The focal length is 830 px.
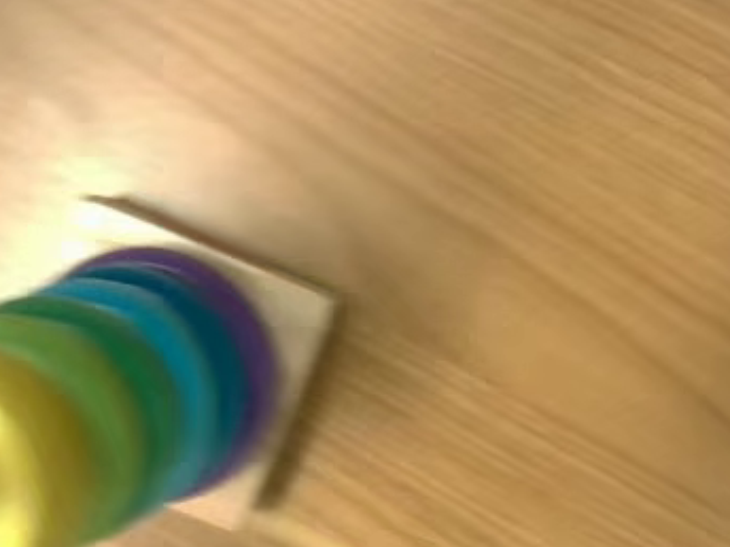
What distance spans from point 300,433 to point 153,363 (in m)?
0.100

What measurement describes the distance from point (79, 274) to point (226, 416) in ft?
0.184

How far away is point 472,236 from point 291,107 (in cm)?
7.1

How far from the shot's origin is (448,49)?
267mm

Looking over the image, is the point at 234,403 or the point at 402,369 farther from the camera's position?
the point at 402,369

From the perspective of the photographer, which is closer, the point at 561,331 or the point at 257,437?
the point at 257,437

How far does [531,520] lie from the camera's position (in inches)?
10.77

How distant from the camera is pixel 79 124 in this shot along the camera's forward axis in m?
0.280

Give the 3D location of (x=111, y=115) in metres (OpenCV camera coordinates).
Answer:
(-0.081, -0.050, 0.279)

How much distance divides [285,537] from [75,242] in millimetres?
120

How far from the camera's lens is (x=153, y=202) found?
11.01 inches

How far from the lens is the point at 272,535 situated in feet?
0.929

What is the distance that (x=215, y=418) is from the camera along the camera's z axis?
0.210m

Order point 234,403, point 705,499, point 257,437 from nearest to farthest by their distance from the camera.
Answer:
point 234,403
point 257,437
point 705,499

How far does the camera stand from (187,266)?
24.2 centimetres

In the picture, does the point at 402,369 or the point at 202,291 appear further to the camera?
the point at 402,369

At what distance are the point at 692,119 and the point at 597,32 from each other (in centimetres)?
4.1

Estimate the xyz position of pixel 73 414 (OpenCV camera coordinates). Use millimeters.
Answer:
(-55, 27, 156)

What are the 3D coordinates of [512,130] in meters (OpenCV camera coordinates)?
(0.047, -0.045, 0.266)

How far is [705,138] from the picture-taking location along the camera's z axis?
26.0 centimetres

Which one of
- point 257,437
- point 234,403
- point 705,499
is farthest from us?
point 705,499

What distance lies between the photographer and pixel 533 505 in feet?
0.896

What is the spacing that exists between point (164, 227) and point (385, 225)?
69 millimetres
